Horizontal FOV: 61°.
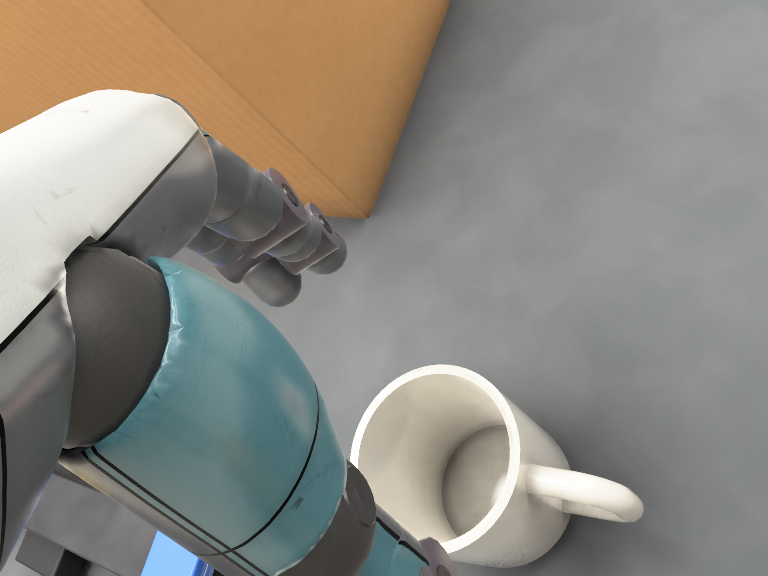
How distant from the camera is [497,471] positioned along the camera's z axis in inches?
12.87

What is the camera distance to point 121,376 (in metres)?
0.09

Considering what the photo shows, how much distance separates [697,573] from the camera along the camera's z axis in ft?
0.91

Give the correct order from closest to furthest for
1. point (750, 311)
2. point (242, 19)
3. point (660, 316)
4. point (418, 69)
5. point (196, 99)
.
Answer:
1. point (750, 311)
2. point (660, 316)
3. point (242, 19)
4. point (196, 99)
5. point (418, 69)

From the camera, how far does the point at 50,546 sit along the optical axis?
1.475 ft

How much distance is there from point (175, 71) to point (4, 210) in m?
0.30

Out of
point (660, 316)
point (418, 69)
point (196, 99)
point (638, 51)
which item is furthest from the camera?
point (418, 69)

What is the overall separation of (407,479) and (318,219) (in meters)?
0.15

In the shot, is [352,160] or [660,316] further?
[352,160]

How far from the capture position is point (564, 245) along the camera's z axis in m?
0.37

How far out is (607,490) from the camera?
9.33 inches

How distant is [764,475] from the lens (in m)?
0.28

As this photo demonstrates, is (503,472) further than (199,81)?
No

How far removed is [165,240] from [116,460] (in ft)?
0.15

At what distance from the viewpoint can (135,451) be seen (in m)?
0.09

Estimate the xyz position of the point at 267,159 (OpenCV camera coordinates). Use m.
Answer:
(-0.076, -0.084, 0.424)

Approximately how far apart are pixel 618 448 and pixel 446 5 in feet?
1.20

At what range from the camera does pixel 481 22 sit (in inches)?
19.20

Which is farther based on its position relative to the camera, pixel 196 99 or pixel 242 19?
pixel 196 99

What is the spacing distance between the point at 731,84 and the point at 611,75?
0.231ft

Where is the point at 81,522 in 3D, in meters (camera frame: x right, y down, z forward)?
(-0.196, 0.152, 0.422)

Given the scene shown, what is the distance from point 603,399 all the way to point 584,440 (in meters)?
0.02

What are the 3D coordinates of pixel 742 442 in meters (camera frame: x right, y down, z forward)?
(0.159, 0.068, 0.288)
